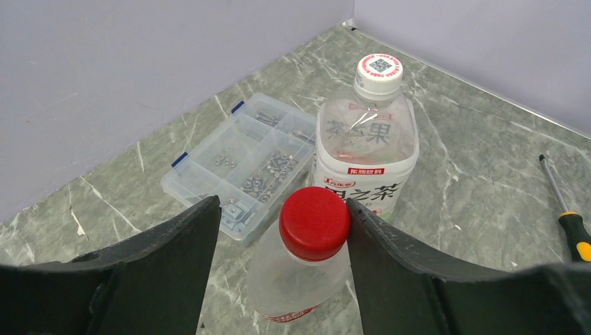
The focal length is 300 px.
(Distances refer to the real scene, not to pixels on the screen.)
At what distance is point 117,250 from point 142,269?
0.01m

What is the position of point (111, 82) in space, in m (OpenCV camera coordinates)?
(-0.249, -0.117, 0.404)

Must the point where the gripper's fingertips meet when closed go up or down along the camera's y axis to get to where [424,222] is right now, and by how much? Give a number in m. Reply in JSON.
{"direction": "down", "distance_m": 0.048}

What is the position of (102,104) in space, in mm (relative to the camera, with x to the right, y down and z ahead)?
(-265, -90, 411)

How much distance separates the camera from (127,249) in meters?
0.08

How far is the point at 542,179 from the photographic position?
0.40m

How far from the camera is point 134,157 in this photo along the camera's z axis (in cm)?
45.7

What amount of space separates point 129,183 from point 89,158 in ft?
0.25

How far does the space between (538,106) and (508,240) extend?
29.5 centimetres

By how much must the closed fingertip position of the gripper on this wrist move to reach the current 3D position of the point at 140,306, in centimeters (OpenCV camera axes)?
(-3.2, 1.6, -7.6)

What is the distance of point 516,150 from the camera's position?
431mm

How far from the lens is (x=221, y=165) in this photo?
403mm

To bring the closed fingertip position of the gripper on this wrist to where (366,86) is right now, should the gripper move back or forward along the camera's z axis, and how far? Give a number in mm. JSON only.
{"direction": "forward", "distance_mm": 45}

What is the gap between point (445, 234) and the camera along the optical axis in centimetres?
36.1

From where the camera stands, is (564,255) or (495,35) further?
(495,35)

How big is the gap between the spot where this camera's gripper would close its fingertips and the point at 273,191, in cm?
24.4

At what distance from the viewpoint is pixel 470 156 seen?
430mm

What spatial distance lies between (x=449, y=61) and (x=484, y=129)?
18.9 centimetres

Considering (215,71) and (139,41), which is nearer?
(139,41)

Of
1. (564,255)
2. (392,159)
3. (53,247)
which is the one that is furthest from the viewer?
(53,247)

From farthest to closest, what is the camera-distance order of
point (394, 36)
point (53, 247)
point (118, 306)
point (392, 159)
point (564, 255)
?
1. point (394, 36)
2. point (53, 247)
3. point (564, 255)
4. point (392, 159)
5. point (118, 306)

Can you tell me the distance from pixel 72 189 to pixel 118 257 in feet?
1.46

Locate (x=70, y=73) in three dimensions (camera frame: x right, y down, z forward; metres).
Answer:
(-0.275, -0.117, 0.365)

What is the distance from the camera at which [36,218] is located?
0.40m

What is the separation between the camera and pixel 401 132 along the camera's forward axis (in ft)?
0.71

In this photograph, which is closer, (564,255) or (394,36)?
(564,255)

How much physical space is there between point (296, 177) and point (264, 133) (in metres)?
0.08
